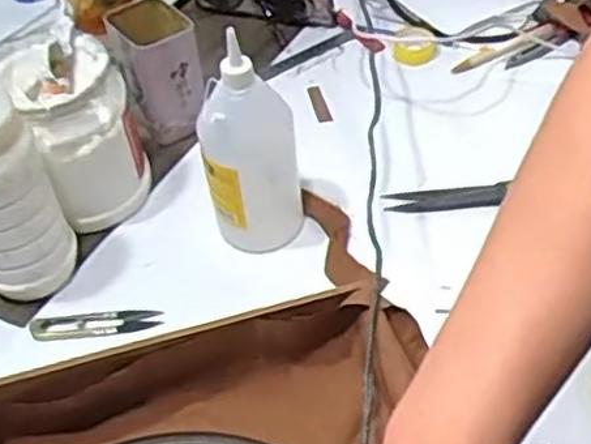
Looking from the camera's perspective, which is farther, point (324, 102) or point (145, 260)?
point (324, 102)

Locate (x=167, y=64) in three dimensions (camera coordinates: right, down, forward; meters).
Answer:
(-0.130, -0.160, 0.845)

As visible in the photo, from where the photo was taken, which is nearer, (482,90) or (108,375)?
(108,375)

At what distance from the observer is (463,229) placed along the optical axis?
2.457ft

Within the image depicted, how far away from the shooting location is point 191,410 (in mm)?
545

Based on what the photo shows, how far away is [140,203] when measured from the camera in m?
0.826

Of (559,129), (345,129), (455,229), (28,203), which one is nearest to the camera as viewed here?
(559,129)

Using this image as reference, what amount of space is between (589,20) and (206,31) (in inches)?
20.33

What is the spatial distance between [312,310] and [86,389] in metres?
0.148

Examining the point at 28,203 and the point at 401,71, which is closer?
the point at 28,203

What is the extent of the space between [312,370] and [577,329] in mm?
236

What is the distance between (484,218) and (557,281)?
436 millimetres

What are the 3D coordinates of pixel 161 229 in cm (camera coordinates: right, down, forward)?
(-13.0, 0.7, 80.5)

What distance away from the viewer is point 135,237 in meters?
0.787

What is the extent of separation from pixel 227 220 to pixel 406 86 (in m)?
0.315

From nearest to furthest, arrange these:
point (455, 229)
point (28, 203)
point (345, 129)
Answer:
point (28, 203) → point (455, 229) → point (345, 129)

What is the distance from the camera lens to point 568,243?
1.092ft

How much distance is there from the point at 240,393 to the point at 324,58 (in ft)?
1.871

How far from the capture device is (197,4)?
112.3 centimetres

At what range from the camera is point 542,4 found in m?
1.028

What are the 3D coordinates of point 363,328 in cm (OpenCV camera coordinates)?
(4.3, 6.7, 52.2)

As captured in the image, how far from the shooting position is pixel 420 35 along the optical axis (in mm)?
992

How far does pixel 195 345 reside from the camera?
51.7cm
